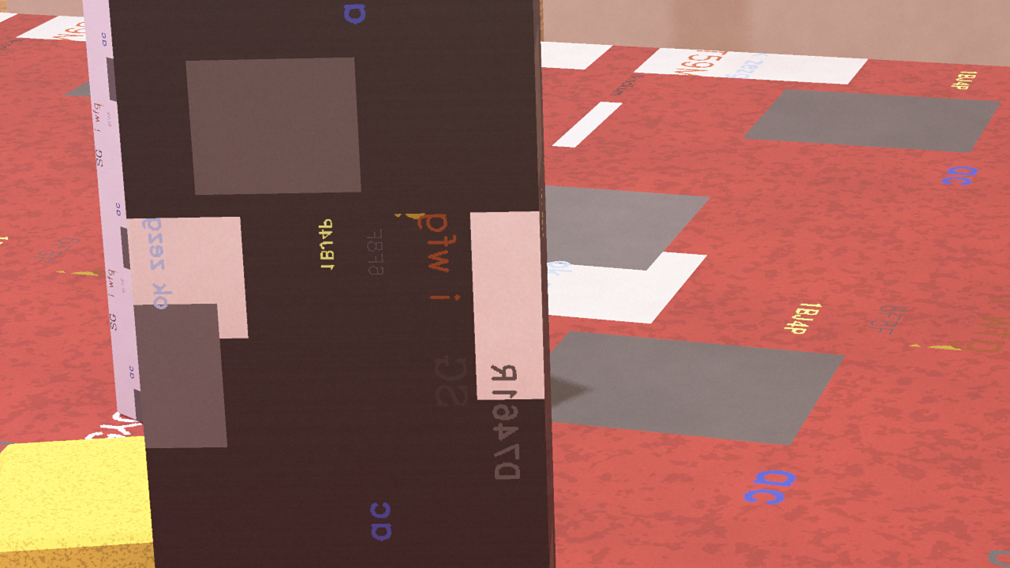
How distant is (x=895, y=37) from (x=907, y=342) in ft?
12.042

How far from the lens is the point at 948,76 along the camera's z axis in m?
1.145

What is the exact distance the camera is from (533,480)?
0.579 metres

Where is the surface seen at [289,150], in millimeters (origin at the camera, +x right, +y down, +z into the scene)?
(-44, -27, 557)

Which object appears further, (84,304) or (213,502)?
(84,304)

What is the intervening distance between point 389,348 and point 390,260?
19mm

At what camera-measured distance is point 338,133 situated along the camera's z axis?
556mm

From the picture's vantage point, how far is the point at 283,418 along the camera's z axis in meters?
0.577

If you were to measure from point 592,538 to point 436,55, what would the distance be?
0.687ft

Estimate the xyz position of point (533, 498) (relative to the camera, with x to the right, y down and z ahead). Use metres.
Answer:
(0.006, 0.046, 0.581)

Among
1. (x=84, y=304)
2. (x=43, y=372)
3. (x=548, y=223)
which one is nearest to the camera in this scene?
(x=43, y=372)

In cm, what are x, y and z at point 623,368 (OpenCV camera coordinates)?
(3.6, 2.6, 83.8)

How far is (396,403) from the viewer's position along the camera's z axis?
57.5cm

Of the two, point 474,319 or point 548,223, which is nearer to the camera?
point 474,319

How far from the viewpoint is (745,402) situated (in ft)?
2.652

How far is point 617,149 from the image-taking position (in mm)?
1059

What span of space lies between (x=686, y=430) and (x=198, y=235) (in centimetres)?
25.9

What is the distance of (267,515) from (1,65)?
66.7 cm

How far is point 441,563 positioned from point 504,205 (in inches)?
3.22

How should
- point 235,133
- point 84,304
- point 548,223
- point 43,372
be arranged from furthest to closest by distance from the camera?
point 548,223
point 84,304
point 43,372
point 235,133

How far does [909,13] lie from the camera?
4.454 m

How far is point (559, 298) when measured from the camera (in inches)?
35.43

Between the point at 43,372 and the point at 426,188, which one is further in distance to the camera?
the point at 43,372
